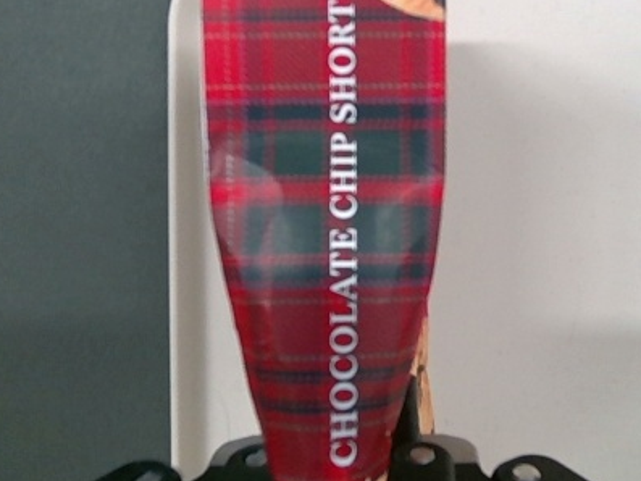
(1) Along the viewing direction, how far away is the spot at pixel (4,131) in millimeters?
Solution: 255
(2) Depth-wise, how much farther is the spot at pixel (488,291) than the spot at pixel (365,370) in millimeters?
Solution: 141
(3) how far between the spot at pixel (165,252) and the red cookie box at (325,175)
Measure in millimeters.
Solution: 176
